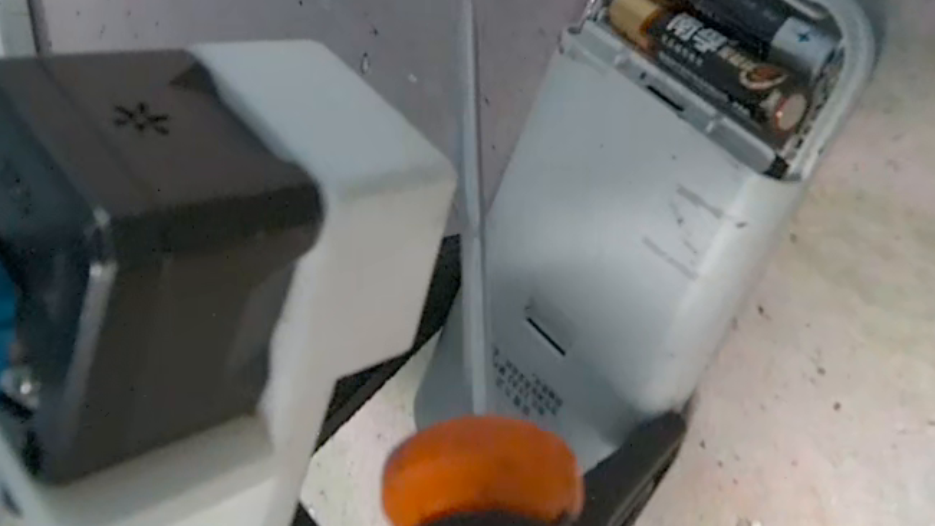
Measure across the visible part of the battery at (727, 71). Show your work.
Actual size: about 4.1 cm
Edge pixels: (613, 0), (803, 119)
Size in pixels = sqrt((803 - 613)^2 + (119 - 0)^2) = 224 px
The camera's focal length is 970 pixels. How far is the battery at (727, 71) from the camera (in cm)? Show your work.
Depth = focal length * actual size / size in pixels = 970 * 4.1 / 224 = 17.8 cm
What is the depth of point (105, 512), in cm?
9.8
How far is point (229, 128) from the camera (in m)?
0.103
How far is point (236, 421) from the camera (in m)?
0.110
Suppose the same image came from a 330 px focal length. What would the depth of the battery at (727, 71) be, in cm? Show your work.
Depth = focal length * actual size / size in pixels = 330 * 4.1 / 224 = 6.0 cm
